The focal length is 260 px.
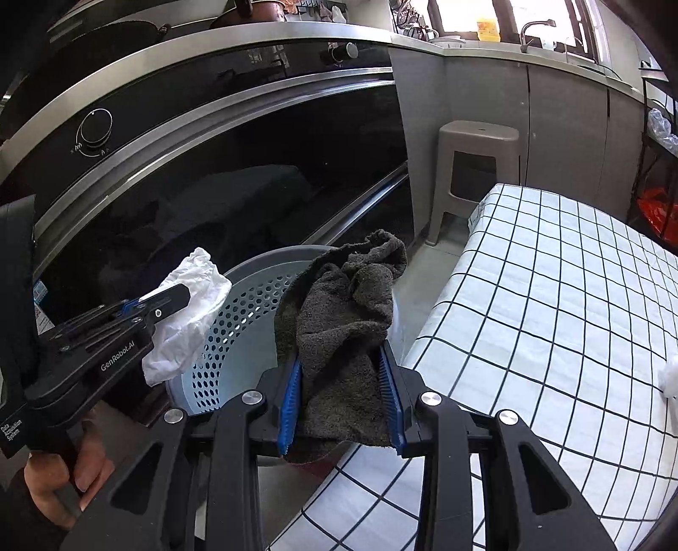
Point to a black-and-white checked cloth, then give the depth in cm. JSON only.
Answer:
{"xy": [551, 304], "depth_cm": 21.2}

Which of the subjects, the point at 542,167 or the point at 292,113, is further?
the point at 542,167

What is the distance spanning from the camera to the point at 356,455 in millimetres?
168

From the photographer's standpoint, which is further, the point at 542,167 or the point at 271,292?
the point at 542,167

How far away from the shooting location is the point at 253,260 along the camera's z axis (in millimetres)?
341

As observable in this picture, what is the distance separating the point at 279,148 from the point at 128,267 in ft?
0.943

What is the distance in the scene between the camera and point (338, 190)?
0.511m

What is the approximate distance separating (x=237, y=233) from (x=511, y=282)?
37.9cm

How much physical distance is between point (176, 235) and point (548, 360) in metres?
0.446

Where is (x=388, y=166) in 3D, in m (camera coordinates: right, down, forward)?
(0.125, -0.322, 0.626)

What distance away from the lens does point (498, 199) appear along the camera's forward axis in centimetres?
36.8

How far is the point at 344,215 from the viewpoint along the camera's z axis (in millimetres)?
553

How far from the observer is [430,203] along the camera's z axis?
35.95 inches

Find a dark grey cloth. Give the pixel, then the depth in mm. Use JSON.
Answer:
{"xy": [343, 309], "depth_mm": 120}

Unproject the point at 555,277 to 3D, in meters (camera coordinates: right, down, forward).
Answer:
(0.258, -0.014, 0.234)

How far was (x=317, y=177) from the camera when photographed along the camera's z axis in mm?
454

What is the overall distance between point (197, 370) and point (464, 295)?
32.4 cm

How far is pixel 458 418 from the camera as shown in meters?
0.064

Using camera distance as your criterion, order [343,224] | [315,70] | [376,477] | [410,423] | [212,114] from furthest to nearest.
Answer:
[343,224]
[315,70]
[212,114]
[376,477]
[410,423]
